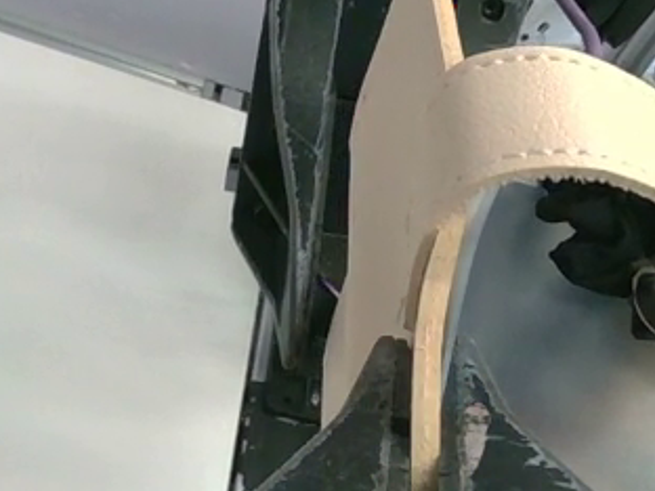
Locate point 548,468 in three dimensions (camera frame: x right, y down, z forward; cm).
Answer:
(2.2, 2.2, 8.7)

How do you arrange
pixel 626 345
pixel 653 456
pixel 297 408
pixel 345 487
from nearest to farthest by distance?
pixel 345 487 → pixel 297 408 → pixel 653 456 → pixel 626 345

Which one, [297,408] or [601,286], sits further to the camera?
[601,286]

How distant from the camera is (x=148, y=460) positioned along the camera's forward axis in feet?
2.081

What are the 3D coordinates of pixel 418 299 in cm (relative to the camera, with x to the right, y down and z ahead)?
(1.2, 0.7, 11.2)

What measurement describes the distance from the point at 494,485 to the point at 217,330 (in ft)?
2.123

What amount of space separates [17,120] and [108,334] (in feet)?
0.716

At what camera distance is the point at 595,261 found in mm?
880

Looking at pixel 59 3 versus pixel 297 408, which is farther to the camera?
pixel 59 3

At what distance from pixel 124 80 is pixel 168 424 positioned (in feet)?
1.152

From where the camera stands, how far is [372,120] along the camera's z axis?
0.164 meters

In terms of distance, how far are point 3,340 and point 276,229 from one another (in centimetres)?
41.9

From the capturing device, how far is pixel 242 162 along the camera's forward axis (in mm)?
304

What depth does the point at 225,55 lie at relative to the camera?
0.941 metres

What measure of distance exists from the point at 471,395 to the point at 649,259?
2.699 ft

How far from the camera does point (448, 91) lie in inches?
4.74

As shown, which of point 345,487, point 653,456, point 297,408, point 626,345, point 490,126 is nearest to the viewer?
point 345,487

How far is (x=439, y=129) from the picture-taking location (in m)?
0.118

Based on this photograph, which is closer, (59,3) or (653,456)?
(653,456)

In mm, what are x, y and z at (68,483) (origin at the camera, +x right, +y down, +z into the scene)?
(-163, 152, 607)

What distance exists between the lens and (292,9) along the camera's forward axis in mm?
263

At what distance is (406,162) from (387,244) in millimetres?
12

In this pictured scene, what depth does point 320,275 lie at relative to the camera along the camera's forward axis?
0.254 m
